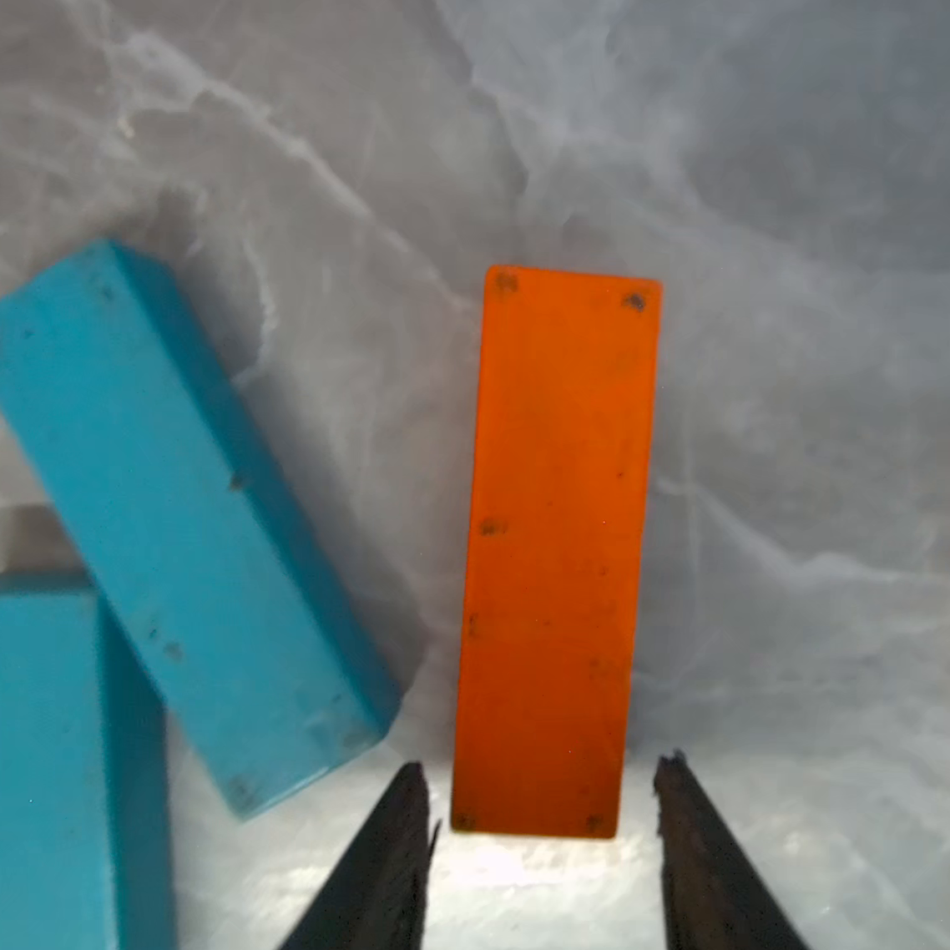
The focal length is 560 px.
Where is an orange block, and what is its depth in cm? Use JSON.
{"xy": [571, 327], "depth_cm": 8.5}
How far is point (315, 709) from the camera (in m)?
0.10
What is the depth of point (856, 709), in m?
0.11
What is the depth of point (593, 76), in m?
0.11
